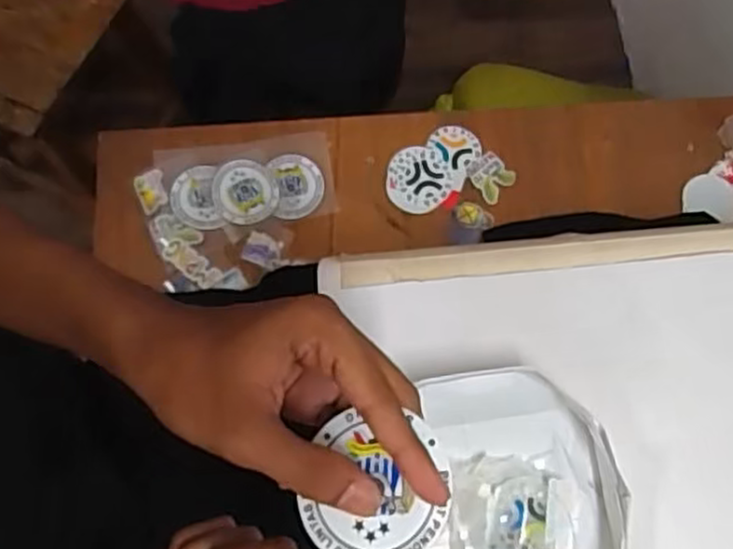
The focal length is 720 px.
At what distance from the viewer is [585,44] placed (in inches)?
70.42

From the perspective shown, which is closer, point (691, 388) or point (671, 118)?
point (691, 388)

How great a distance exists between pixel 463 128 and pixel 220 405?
1.722ft

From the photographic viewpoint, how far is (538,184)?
29.04 inches

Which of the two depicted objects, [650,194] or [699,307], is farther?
[650,194]

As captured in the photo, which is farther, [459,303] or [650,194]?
[650,194]

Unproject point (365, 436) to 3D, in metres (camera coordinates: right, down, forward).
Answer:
(0.000, 0.071, 0.324)

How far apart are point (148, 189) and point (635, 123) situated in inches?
20.45

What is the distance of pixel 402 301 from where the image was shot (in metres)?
0.545

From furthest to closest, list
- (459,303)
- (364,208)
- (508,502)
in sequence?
1. (364,208)
2. (459,303)
3. (508,502)

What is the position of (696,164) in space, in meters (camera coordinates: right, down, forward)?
(0.356, -0.119, 0.752)

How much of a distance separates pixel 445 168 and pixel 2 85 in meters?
0.731

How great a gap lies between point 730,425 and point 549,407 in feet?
0.444

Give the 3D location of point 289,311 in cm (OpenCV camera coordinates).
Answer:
(-3.3, 1.6, 31.6)

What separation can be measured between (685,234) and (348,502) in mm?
378

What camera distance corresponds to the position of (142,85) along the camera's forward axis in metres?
1.425

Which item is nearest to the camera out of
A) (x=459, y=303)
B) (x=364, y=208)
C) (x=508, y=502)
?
(x=508, y=502)

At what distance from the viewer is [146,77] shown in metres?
1.407

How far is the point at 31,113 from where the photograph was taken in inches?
41.73

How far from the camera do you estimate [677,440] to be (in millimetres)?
513

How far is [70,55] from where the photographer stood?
1079mm

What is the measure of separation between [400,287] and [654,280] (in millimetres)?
193

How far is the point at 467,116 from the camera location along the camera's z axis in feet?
2.516
